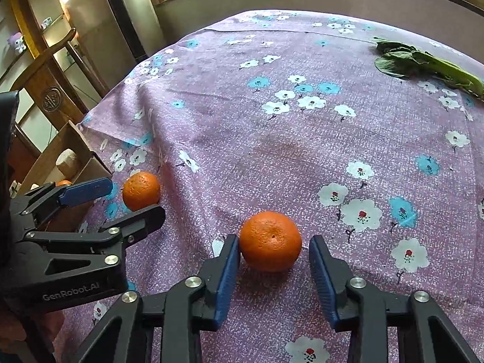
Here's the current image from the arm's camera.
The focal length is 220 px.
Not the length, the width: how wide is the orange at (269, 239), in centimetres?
The true width of the orange at (269, 239) is 3.3 centimeters.
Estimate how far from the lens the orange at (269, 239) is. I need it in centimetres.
The camera sees the orange at (269, 239) at a depth of 11.0 centimeters.
